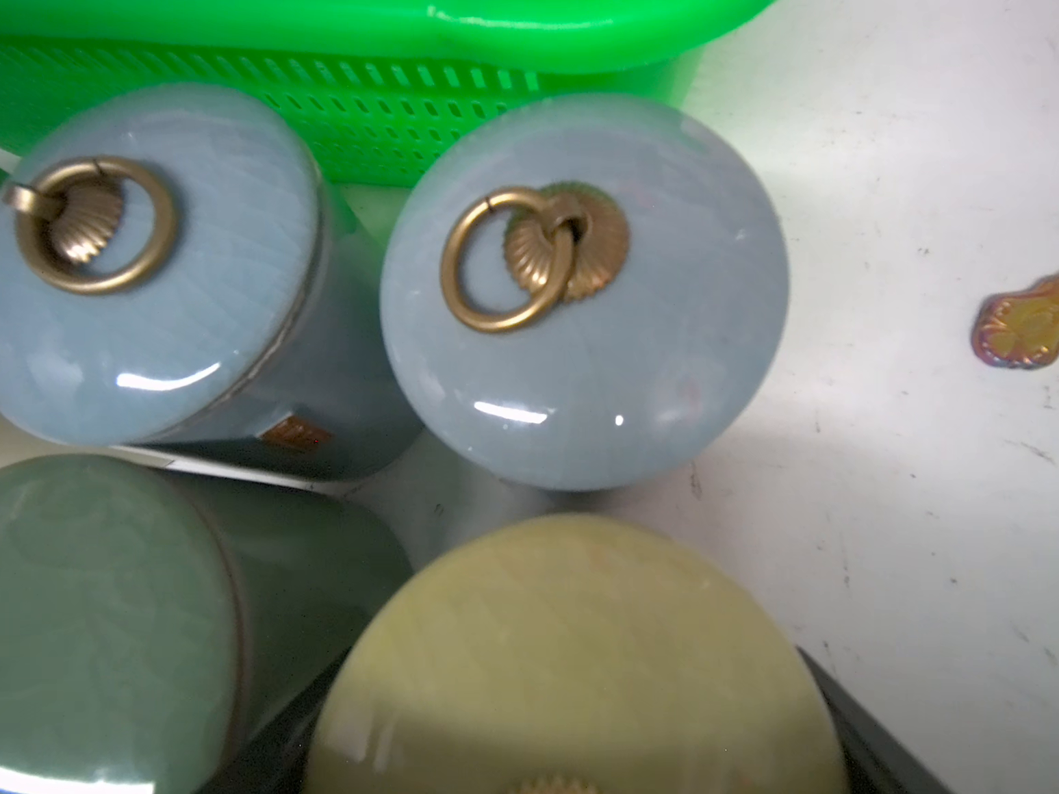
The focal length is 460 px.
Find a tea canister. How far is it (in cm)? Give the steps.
Pixel: (578, 639)
Edges: (341, 668), (808, 668)
Apparent span = 808 - 341 = 467 px
True span ≈ 6.8 cm
Depth = focal length × true span / apparent span = 460 × 6.8 / 467 = 6.7 cm
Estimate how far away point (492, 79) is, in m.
0.121
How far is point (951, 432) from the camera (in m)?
0.159
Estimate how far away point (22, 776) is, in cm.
6.7
